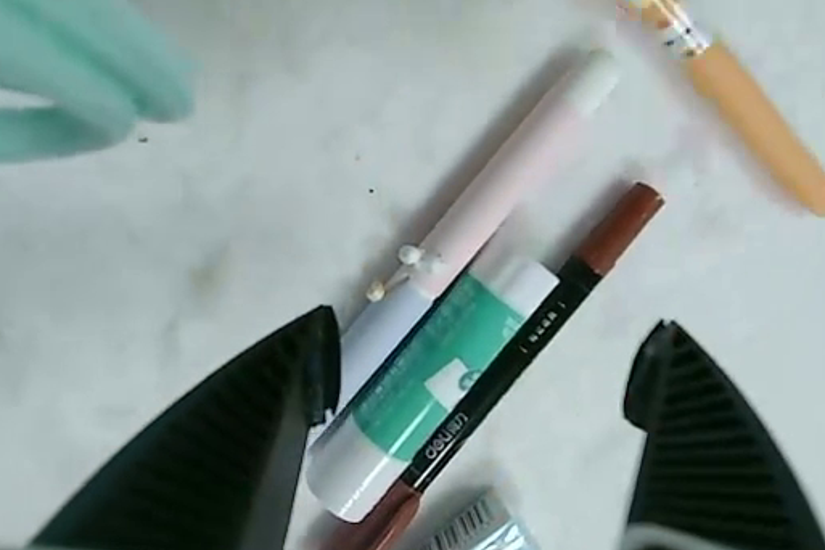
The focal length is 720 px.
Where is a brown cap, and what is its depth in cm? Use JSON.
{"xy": [618, 229], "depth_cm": 18.3}
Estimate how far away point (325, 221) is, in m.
0.181
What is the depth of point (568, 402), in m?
0.205
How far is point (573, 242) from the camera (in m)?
0.191
